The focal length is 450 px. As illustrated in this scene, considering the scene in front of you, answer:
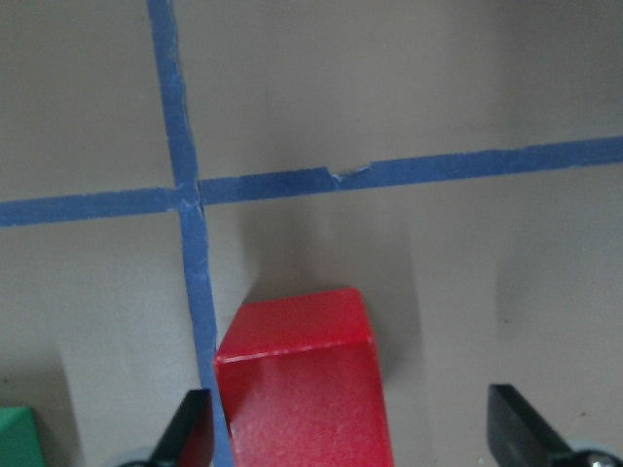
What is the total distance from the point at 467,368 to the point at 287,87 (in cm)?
13.4

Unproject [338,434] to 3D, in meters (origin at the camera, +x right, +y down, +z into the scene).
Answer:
(0.006, 0.063, 0.138)

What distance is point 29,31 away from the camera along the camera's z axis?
0.539 ft

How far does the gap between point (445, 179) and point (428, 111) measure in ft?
0.087

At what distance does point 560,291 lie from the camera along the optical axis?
18.0cm

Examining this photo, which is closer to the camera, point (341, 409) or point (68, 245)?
point (341, 409)

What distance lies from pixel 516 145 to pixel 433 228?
0.044 m

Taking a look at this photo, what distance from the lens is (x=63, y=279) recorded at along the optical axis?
18.0 cm

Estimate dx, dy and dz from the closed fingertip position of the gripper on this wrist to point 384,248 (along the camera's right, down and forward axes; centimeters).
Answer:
(1.5, -5.3, 1.8)

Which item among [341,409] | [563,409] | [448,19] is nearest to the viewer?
[341,409]

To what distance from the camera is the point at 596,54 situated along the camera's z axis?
0.164 m

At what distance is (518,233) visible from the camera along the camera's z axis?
17.6cm

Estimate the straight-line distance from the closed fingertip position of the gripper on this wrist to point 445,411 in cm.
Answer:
5.5

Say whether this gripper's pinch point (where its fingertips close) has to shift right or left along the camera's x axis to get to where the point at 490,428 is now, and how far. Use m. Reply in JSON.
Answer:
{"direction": "right", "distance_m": 0.045}

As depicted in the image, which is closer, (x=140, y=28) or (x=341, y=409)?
(x=341, y=409)

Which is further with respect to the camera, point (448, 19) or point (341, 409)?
point (448, 19)

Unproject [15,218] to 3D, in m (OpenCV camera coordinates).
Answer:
(-0.119, -0.005, 0.176)

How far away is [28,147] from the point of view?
6.74 inches

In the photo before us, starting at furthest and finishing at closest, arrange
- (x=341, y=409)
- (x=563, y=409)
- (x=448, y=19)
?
(x=563, y=409) → (x=448, y=19) → (x=341, y=409)

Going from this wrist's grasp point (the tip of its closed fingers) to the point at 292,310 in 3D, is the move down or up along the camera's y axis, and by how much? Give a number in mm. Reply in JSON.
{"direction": "up", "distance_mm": 31}

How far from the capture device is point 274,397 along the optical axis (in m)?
0.136

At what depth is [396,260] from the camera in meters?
0.178

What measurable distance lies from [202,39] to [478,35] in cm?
10.1

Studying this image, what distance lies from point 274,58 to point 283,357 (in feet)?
0.348

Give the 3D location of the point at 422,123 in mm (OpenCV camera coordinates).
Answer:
(40, -40, 169)

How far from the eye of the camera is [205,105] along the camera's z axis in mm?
168

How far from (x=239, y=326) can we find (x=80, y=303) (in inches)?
2.89
